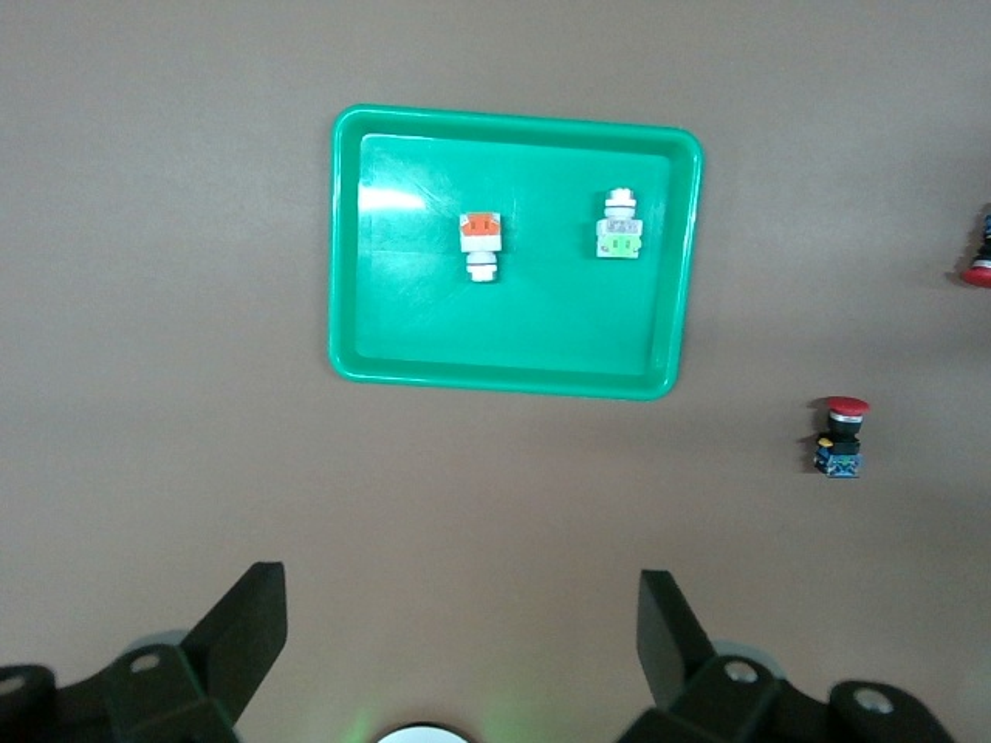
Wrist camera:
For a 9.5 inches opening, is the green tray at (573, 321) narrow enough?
No

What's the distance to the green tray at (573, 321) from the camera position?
59.7 centimeters, roughly.

